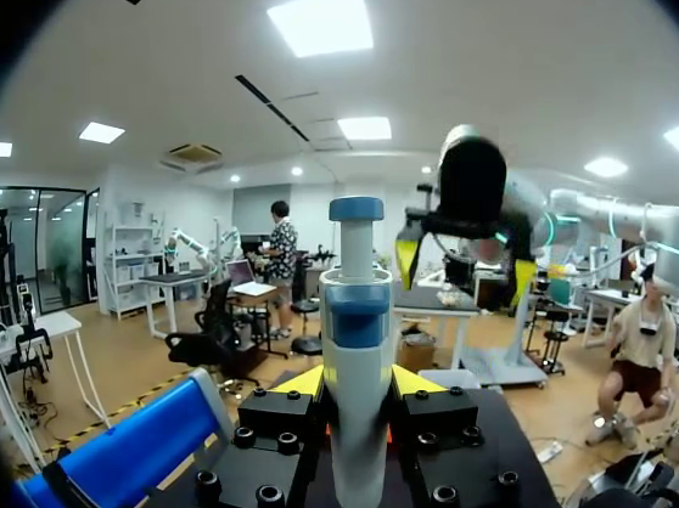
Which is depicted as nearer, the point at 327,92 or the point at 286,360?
the point at 327,92

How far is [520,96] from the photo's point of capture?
5.297 ft

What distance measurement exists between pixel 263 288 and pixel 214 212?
4.433 metres

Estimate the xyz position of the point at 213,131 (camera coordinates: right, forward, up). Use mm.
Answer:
(-1652, 2815, 1610)

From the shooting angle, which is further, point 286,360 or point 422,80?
point 286,360

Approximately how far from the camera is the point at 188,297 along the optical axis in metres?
4.683

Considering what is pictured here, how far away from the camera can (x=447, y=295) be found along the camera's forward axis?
188.3 cm

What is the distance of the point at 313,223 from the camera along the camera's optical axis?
567.5 cm

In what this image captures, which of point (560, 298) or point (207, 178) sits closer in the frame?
point (560, 298)

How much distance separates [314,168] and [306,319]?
288.2 cm

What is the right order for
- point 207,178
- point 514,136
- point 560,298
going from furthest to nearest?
1. point 207,178
2. point 514,136
3. point 560,298

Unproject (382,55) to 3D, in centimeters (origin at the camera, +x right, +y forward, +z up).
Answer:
(29.6, 153.1, 154.0)

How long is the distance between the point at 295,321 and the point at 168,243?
81.47 inches

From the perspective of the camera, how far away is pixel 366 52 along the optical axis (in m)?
1.517

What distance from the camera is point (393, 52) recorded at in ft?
4.867

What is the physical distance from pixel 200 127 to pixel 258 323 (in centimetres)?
251.7

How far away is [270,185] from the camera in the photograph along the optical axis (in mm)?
5912

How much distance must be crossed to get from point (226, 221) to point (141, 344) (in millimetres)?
4352

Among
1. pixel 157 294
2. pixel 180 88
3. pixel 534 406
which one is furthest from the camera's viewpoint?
pixel 157 294

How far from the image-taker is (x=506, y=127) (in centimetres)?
227.6

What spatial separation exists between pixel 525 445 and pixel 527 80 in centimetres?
243.8

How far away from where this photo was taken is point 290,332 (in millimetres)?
3120

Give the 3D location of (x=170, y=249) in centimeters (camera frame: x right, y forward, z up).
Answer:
(-180.1, 233.8, 7.6)
